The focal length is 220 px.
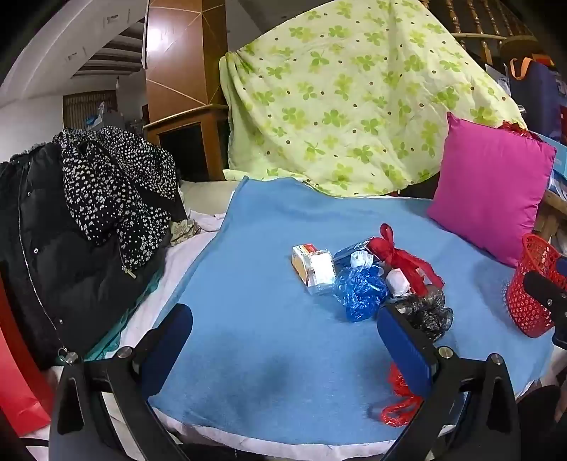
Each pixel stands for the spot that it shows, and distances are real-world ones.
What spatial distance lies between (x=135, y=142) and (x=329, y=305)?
90.2cm

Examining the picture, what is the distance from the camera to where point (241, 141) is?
3.383ft

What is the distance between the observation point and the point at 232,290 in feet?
1.353

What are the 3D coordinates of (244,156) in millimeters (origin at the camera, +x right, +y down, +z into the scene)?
(-200, -454, 1063)

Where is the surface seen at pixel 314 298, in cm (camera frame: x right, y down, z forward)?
(5.7, 9.9, 38.0)

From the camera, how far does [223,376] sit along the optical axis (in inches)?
9.98

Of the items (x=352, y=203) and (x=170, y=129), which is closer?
(x=352, y=203)

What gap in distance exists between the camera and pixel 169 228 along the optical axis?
615mm

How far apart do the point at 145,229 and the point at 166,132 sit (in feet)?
2.450

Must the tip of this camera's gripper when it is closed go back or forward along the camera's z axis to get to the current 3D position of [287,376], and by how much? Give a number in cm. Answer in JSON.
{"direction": "forward", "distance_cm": 12.2}

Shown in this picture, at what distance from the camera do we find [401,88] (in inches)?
27.34

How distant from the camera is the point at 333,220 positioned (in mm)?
638

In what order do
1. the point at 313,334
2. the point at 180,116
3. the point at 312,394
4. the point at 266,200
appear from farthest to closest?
the point at 180,116
the point at 266,200
the point at 313,334
the point at 312,394

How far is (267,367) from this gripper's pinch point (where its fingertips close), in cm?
19.4

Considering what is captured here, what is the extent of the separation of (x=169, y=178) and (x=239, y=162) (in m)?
0.447

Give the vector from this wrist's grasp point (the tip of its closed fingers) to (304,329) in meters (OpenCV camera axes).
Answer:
(0.033, 0.099, 0.190)

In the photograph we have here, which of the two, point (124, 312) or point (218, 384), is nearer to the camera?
point (218, 384)

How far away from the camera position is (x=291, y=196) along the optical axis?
2.374 feet

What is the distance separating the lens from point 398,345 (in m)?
0.081

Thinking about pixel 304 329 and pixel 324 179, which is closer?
pixel 304 329

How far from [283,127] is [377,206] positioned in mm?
573

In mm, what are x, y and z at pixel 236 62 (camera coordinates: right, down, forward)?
(-247, -960, 843)

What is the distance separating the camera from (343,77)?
82.8 cm

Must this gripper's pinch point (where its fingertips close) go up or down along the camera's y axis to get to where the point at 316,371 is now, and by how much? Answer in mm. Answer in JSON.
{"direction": "down", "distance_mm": 137}

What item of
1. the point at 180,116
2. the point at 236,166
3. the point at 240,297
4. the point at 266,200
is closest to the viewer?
the point at 240,297

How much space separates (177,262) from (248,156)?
748 millimetres

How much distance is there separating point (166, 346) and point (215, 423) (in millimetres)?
214
